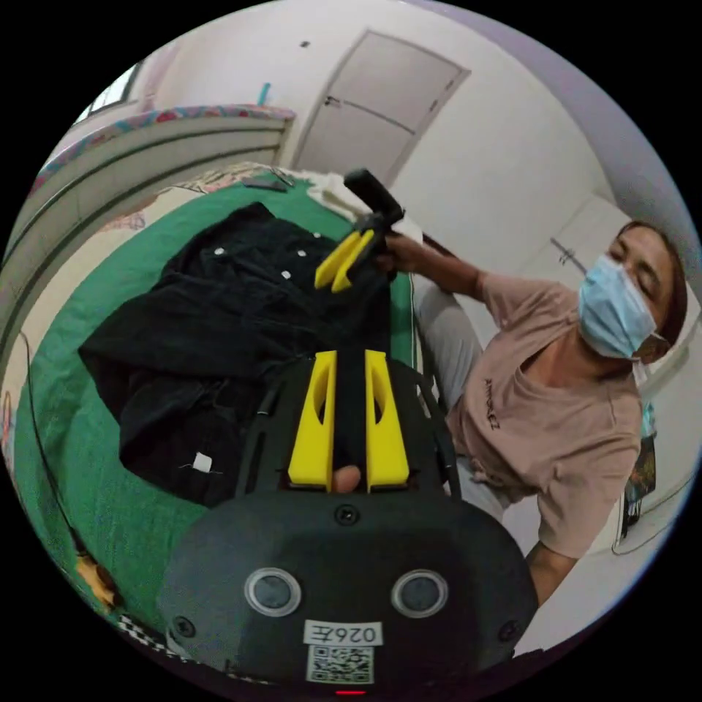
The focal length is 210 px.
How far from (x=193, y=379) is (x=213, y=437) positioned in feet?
0.271

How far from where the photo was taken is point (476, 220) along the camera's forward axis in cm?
179.4

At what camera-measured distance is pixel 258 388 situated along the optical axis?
267mm

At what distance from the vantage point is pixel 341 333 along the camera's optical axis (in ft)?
1.299

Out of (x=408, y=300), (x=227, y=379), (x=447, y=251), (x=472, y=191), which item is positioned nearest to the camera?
(x=227, y=379)

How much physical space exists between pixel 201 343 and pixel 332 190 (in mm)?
758

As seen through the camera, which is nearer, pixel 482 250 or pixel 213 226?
pixel 213 226

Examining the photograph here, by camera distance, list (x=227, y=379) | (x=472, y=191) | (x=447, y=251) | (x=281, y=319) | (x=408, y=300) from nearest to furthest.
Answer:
(x=227, y=379), (x=281, y=319), (x=408, y=300), (x=472, y=191), (x=447, y=251)

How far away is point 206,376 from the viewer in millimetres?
233

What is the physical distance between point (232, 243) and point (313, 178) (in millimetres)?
745

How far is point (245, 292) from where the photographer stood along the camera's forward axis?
0.322m

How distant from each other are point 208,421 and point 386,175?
2527 millimetres

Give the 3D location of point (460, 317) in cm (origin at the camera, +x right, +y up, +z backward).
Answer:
(30.1, 11.5, -53.0)

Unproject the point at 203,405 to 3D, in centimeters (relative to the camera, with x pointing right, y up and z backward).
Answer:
(-19.5, -6.1, -22.1)

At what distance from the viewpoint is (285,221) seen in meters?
0.485

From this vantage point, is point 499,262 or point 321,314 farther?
point 499,262

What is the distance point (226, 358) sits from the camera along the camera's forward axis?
0.258m

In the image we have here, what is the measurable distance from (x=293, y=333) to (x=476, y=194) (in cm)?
255.0

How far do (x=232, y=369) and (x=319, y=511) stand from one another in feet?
0.862

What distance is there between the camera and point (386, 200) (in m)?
0.282

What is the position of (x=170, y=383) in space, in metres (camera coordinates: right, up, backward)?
(-0.249, -0.034, -0.210)

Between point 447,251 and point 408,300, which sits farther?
point 447,251

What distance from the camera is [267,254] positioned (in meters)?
0.397
